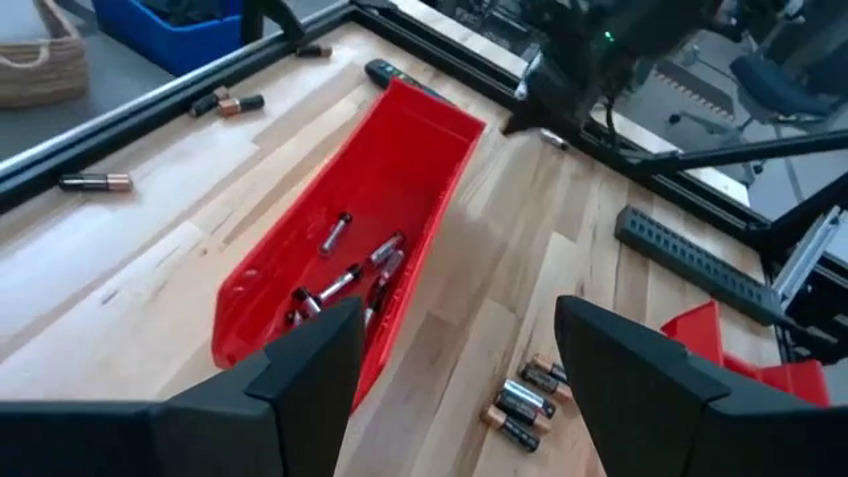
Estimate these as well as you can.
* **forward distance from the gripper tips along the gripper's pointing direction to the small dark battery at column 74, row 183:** 245 mm
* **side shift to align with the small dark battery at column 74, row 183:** Left by 299 mm
